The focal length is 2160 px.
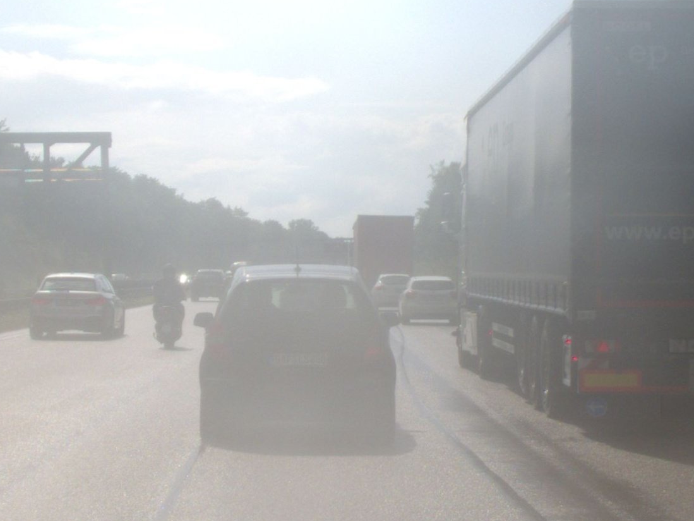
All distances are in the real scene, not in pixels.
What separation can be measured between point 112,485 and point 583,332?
5.90 metres

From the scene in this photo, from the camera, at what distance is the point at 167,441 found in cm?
1879

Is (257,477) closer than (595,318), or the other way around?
(257,477)

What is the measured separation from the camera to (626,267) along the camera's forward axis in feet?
63.5

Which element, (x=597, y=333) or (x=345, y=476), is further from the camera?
(x=597, y=333)

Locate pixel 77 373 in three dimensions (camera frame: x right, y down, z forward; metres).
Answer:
(-3.76, 1.57, 30.07)

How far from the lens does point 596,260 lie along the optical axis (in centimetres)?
1931

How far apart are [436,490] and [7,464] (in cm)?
366

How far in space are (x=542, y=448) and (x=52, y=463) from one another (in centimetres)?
443

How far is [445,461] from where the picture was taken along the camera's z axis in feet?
56.0

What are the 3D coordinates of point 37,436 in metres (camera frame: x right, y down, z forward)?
(-2.78, 1.57, 19.35)

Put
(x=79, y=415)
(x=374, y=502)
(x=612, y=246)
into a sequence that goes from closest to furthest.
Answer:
(x=374, y=502)
(x=612, y=246)
(x=79, y=415)

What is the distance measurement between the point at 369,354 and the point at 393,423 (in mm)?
695

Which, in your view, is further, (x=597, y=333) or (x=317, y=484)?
(x=597, y=333)

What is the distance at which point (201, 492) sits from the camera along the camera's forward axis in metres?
14.8

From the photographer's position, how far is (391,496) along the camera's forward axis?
1470cm

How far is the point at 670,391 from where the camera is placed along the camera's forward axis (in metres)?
19.4

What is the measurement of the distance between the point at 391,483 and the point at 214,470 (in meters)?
1.63

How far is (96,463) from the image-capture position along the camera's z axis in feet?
54.6

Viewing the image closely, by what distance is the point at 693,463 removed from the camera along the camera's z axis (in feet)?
56.3

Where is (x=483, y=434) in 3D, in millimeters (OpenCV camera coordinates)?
(1242, 1571, 19651)

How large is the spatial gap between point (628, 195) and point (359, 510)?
6162 mm

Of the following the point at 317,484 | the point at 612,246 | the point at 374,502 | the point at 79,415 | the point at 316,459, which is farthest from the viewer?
the point at 79,415
